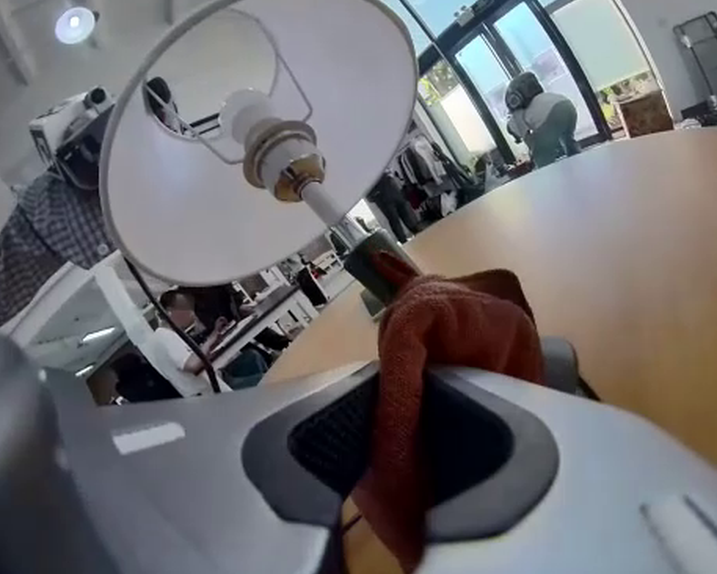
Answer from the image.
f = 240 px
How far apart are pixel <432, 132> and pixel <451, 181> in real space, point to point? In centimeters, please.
Pixel <432, 132> and pixel <451, 181> sit about 94.4 centimeters from each other.
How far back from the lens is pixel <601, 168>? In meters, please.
The distance between the lens and pixel <601, 168> is 0.248 meters.
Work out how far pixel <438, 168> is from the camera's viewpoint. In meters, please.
The depth of pixel <438, 168> is 3.335 meters.
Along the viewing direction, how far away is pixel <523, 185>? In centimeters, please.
The estimated depth of pixel <523, 185> from the camera is 44.5 centimeters.
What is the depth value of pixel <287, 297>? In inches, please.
Seen from the camera, pixel <287, 297> lies at a depth of 57.4 inches.
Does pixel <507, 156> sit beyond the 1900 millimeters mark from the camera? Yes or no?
Yes.
